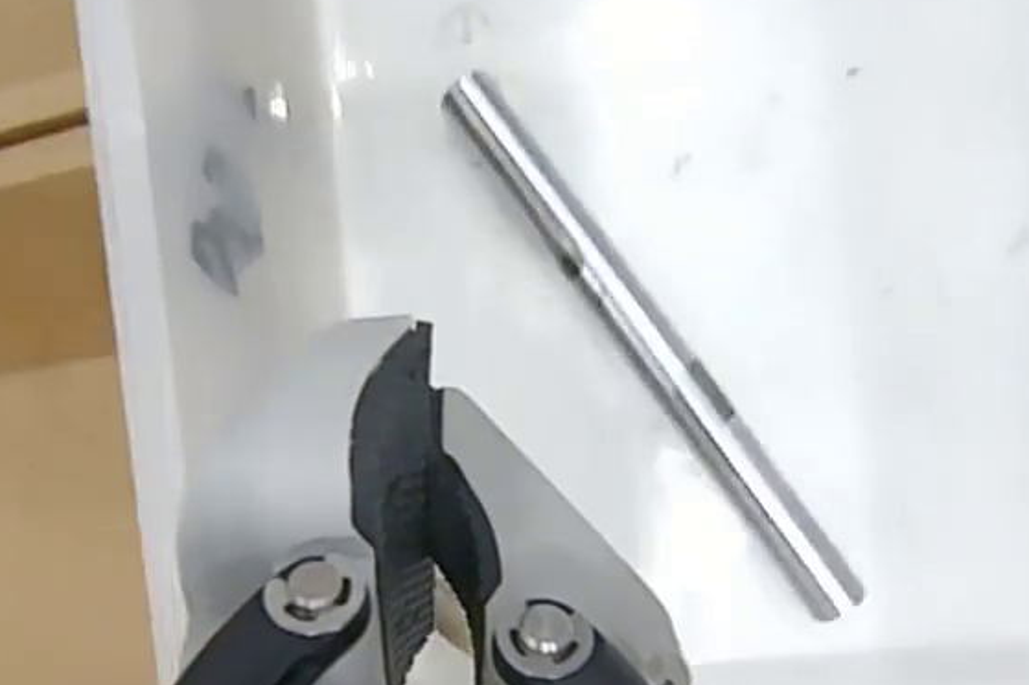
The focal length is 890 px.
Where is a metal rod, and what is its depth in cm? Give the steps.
Position in the image: (650, 343)
Endpoints: (462, 79), (846, 610)
Span in the image = sqrt((846 - 462)**2 + (610 - 79)**2) = 655 px
Physical span ~ 15.7 cm
Distance = focal length * physical span / span in the image = 890 * 15.7 / 655 = 21.3 cm
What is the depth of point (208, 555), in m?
0.099
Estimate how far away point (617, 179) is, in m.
0.212
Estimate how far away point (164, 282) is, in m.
0.140
